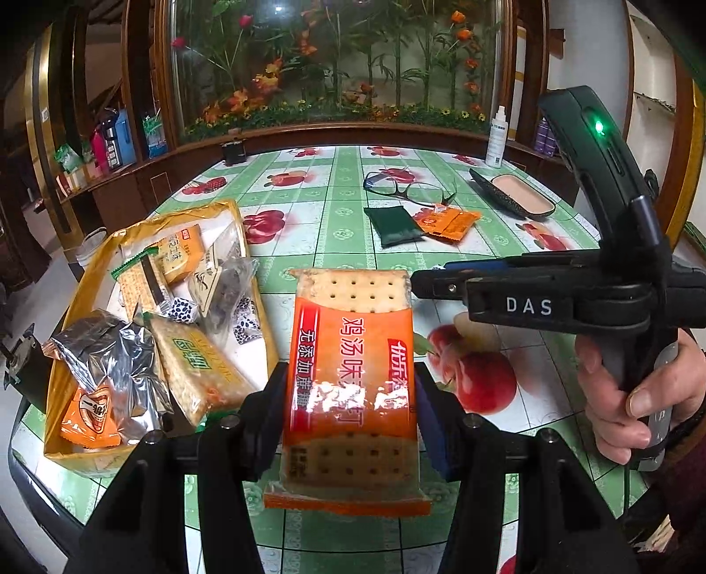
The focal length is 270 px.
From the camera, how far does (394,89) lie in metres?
1.080

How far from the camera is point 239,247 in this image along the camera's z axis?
204mm

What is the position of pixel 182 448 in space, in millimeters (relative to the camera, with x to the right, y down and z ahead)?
(-53, 47, 63)

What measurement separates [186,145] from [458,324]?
62.23 inches

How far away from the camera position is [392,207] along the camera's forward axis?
0.342 m

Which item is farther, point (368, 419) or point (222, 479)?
point (368, 419)

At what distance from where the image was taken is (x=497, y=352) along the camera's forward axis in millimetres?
187

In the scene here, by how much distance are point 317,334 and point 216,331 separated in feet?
0.355

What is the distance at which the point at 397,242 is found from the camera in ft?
0.964

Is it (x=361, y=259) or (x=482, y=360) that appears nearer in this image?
(x=482, y=360)

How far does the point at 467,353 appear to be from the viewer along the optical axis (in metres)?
0.188

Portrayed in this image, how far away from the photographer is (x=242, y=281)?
19.2cm

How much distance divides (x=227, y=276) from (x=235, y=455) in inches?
5.78

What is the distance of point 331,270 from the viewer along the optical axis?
13.5cm

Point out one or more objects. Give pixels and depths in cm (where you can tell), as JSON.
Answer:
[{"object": "table", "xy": [344, 230], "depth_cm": 31.6}, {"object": "yellow snack box", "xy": [84, 292]}]

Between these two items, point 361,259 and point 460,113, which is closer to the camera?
point 361,259

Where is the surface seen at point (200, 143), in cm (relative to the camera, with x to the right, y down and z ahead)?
(-77.7, -79.2, 107.7)

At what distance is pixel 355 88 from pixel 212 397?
1.456 meters
